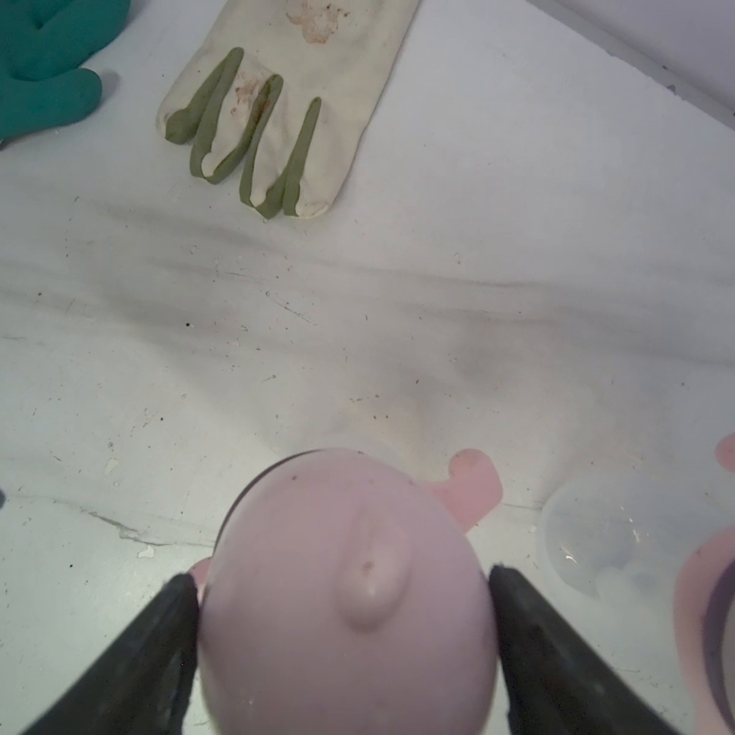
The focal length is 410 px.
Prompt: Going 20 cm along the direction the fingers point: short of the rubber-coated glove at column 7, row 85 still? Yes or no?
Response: Yes

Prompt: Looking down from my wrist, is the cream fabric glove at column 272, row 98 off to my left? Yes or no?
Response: Yes

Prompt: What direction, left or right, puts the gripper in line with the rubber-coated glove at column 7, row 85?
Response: Left

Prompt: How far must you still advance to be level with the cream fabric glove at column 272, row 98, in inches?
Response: 10.5 in

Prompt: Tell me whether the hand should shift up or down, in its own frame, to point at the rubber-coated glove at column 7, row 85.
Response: Up

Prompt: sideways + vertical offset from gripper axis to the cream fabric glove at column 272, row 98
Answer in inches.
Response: Left by 2.0 in, up by 4.4 in

